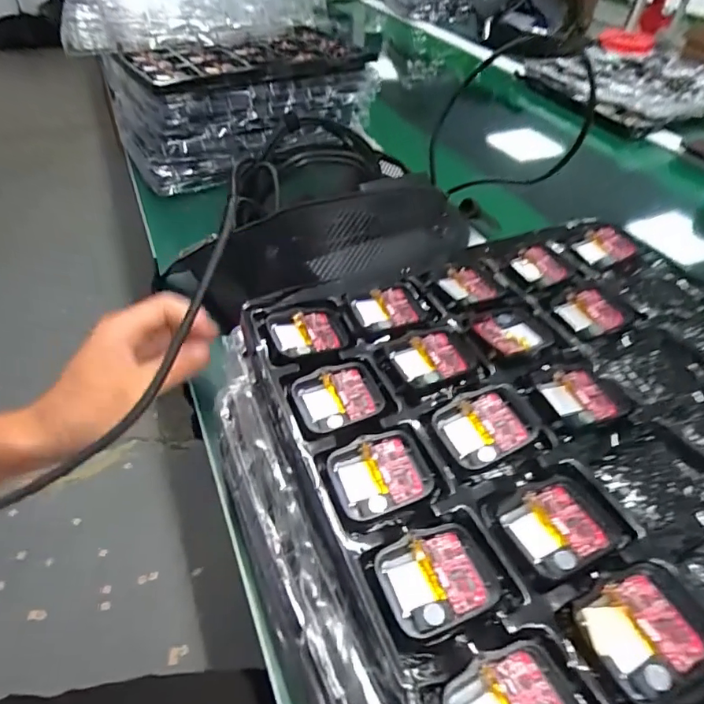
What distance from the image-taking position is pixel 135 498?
1.112m

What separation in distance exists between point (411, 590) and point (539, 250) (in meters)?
0.245

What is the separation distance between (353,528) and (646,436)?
15.0 centimetres

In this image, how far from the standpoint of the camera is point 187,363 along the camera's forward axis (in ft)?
1.175

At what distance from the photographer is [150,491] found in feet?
3.682

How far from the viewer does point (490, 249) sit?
0.347 metres

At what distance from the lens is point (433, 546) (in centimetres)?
20.8

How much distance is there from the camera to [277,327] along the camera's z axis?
0.945 ft

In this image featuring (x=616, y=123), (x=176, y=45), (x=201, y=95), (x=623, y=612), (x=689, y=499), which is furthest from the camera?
(x=616, y=123)

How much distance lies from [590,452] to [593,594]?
0.233 feet

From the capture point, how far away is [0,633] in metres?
0.903

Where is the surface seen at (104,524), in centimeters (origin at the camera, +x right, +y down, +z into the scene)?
(-52.9, 36.8, 107.2)

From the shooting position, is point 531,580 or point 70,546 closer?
point 531,580

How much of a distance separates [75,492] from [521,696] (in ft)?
3.861

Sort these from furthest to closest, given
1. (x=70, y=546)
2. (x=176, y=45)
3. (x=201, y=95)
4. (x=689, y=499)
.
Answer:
(x=70, y=546) > (x=176, y=45) > (x=201, y=95) > (x=689, y=499)

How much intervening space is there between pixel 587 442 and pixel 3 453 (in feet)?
1.143

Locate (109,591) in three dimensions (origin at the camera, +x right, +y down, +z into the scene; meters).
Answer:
(-0.464, 0.460, 0.963)

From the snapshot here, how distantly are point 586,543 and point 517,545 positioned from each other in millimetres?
28

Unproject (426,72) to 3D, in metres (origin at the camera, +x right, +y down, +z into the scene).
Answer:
(0.195, -0.730, 1.312)

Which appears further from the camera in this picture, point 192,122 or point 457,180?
point 457,180

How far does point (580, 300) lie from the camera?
316 millimetres

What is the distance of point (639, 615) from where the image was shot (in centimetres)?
18.4

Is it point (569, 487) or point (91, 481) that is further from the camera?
point (91, 481)
